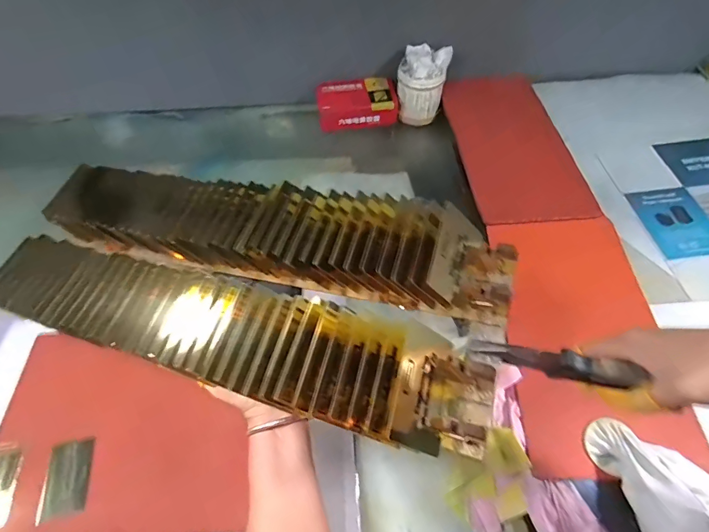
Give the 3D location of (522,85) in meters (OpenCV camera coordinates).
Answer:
(0.354, -0.380, 0.846)

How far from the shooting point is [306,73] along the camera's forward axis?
1.437m

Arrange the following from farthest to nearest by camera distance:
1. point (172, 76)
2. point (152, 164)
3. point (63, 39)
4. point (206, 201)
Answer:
point (172, 76)
point (63, 39)
point (152, 164)
point (206, 201)

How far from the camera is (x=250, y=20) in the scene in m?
1.361

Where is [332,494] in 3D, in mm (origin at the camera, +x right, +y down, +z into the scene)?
(-26, 273, 480)

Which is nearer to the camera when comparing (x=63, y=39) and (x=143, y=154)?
(x=143, y=154)

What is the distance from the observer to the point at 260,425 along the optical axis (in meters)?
0.384

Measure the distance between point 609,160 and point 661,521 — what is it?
828 millimetres

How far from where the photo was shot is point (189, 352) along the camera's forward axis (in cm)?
33.0

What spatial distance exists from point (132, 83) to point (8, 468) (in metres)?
1.298

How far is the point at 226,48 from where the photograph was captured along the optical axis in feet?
4.593

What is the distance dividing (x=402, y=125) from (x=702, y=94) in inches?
27.25

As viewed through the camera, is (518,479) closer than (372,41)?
Yes

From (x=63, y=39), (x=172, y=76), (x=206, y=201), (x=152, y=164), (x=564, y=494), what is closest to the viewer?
(x=206, y=201)

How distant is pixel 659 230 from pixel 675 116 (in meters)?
0.476

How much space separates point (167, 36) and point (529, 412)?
5.052 ft

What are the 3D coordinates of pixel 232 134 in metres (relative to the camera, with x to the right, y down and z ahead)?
(-0.258, -0.278, 0.849)

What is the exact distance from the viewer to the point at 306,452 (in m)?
0.364

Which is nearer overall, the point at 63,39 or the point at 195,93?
the point at 63,39

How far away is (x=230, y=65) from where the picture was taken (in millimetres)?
1430

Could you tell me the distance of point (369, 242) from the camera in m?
0.338

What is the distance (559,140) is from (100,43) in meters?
1.416

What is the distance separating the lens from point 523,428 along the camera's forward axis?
49.8 cm
